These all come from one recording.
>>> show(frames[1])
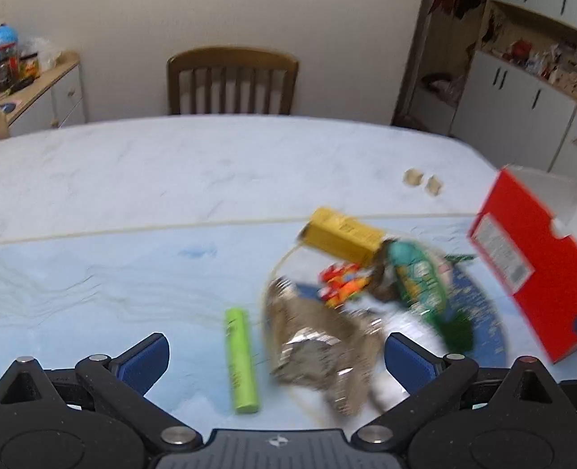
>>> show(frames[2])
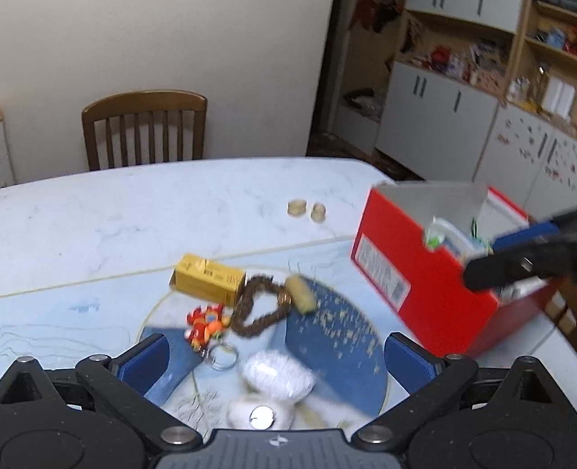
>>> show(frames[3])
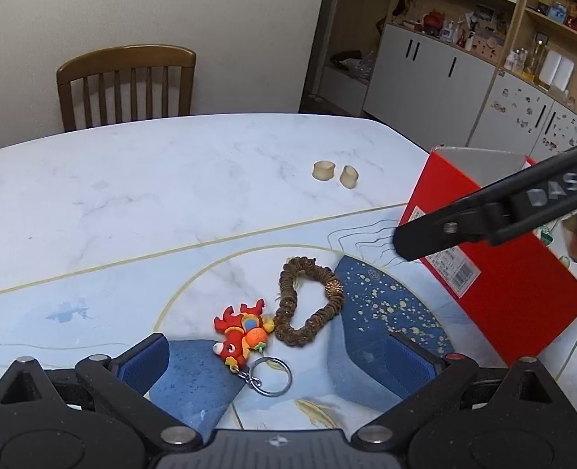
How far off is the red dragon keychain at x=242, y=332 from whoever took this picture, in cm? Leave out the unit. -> 22.5
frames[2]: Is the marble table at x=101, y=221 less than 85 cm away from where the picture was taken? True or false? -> True
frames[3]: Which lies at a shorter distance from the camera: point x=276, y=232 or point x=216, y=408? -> point x=216, y=408
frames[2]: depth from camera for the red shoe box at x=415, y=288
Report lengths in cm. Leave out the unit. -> 34.4
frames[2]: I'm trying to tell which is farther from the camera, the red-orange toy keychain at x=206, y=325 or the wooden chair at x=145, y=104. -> wooden chair
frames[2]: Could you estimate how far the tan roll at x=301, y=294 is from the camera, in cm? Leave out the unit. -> 35.7
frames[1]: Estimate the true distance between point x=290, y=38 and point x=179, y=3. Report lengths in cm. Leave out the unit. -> 42.3
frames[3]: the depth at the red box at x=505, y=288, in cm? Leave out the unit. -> 25.3
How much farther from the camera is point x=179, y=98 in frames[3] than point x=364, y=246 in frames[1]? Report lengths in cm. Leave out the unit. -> 72.2
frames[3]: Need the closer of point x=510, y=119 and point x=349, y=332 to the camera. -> point x=349, y=332
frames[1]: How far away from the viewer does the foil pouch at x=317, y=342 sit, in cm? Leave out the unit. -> 20.0
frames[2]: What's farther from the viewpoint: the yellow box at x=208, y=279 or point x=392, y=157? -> point x=392, y=157
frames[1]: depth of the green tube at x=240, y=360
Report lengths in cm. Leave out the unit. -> 22.0
